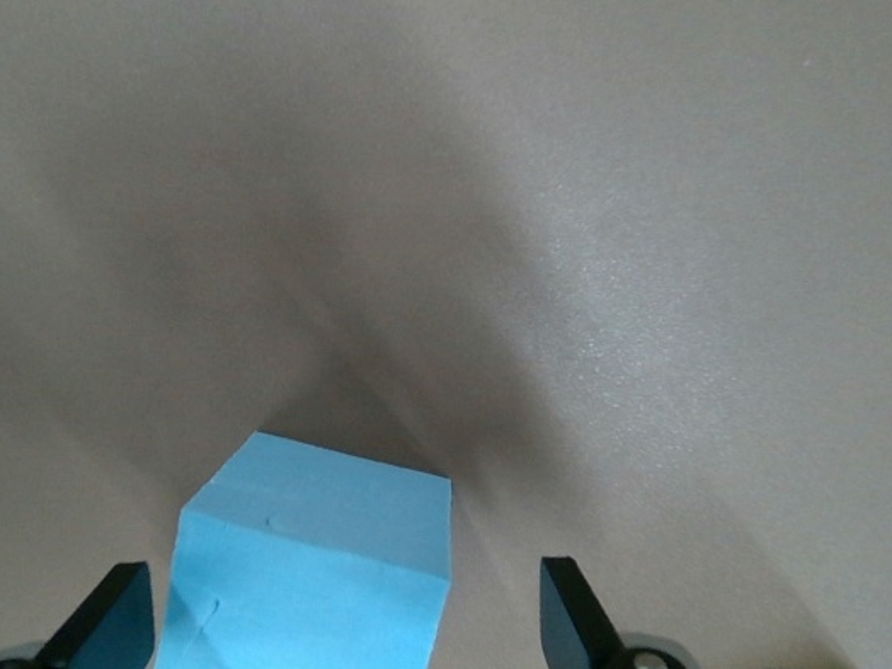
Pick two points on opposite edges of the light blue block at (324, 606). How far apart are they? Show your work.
Physical size ≈ 5.4 cm
Edge pixels: (171, 579), (436, 627)
Size in pixels = sqrt((436 - 171)^2 + (627 - 579)^2) = 269 px
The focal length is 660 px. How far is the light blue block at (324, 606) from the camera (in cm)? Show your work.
Distance = focal length * physical size / size in pixels = 660 * 5.4 / 269 = 13.2 cm
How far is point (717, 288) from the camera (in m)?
0.17
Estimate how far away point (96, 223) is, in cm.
18.3
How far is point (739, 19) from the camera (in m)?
0.16
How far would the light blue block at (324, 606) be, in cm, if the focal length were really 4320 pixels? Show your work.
Distance = focal length * physical size / size in pixels = 4320 * 5.4 / 269 = 86.7 cm
